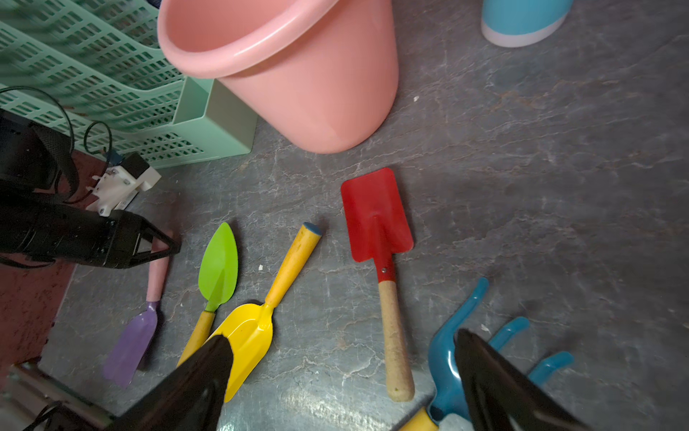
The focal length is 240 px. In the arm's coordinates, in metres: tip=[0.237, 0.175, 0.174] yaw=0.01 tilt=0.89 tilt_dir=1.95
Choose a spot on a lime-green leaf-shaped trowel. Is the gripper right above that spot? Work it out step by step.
Lime-green leaf-shaped trowel: at (219, 262)
Going straight down, the gripper lands at: (409, 323)
Offset right in the image ≈ -0.256 m
Offset up in the image ≈ 0.068 m
Image right, in the arm's axes = (cos(yaw), sin(yaw)) = (cos(0.01), sin(0.01)) = (1.000, 0.010)
Image up, in the arm's axes = (-sin(yaw), cos(yaw)) = (-0.010, 1.000)
Move = offset right × image right + offset up × image up = -0.256 × (1.000, 0.010) + 0.068 × (-0.010, 1.000) = (-0.257, 0.065) m
Goal = tip + move = (0.237, 0.175) + (-0.257, 0.065) = (-0.020, 0.240) m
Distance to move = √((-0.257)² + 0.065²) = 0.265 m
Lined up (within 0.02 m)? 0.265 ≥ 0.02, so no
